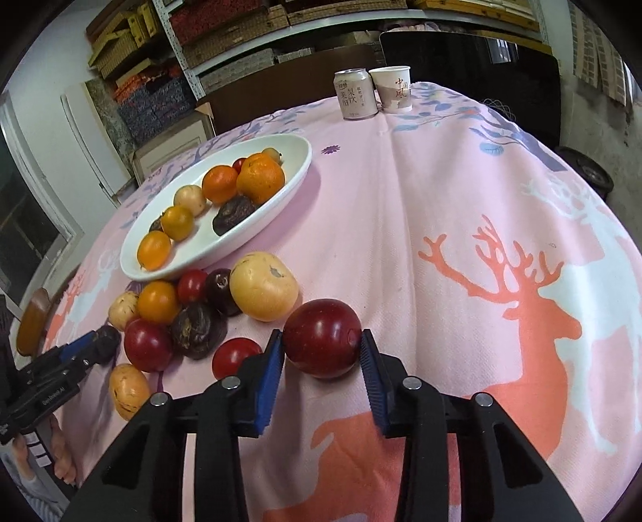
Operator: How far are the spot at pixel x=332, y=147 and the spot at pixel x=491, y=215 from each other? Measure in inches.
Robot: The distance is about 9.0 in.
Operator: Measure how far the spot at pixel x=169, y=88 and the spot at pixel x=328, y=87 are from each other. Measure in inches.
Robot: I'd say 35.4 in.
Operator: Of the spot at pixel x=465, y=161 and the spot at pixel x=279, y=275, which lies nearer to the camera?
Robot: The nearer one is the spot at pixel x=279, y=275.
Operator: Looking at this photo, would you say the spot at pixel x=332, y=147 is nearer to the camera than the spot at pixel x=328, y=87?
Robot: Yes
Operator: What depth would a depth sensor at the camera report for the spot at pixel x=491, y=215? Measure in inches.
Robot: I'd say 5.9 in.
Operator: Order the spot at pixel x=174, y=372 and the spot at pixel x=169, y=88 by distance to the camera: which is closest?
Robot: The spot at pixel x=174, y=372.
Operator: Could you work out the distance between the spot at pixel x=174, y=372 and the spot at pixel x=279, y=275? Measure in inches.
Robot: roughly 4.3 in
